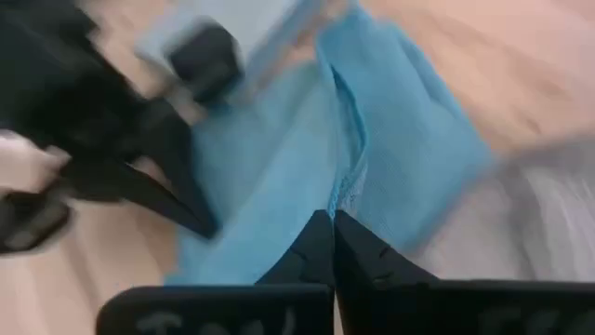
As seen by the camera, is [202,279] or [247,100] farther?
[247,100]

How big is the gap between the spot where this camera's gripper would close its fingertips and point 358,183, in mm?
74

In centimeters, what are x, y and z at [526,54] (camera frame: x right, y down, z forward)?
(14.4, -7.2, 18.9)

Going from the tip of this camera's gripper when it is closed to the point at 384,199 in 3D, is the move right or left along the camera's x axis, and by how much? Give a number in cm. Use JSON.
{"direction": "right", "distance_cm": 3.8}

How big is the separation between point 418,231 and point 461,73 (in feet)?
0.36

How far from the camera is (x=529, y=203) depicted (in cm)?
15.7

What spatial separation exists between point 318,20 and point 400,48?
8.4 cm

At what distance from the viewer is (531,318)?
0.04 meters

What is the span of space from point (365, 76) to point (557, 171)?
119 mm

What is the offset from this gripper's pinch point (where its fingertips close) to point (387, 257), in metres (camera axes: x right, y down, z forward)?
(0.010, 0.002, -0.040)

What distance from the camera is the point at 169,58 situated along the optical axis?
19.1 cm

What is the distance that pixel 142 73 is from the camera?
28.3 cm

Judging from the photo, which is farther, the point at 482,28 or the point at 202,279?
the point at 482,28

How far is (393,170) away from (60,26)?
177 millimetres

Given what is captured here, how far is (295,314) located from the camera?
0.04 m

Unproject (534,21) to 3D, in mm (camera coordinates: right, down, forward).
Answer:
(154, -97, 196)

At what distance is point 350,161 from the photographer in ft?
0.60

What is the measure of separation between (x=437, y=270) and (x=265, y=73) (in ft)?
0.60

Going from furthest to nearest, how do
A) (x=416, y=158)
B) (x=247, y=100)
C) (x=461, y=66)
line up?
(x=247, y=100)
(x=461, y=66)
(x=416, y=158)

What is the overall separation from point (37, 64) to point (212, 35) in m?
0.10

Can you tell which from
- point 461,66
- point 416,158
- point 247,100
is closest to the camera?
point 416,158

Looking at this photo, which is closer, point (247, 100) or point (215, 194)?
point (215, 194)

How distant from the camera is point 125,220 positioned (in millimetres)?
223

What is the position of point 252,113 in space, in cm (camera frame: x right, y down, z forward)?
(-3.5, -4.1, 22.5)

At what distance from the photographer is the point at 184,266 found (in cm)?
19.1

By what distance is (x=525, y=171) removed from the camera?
0.536ft

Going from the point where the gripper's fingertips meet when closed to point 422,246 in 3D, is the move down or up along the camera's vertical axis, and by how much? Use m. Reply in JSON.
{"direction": "down", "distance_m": 0.023}
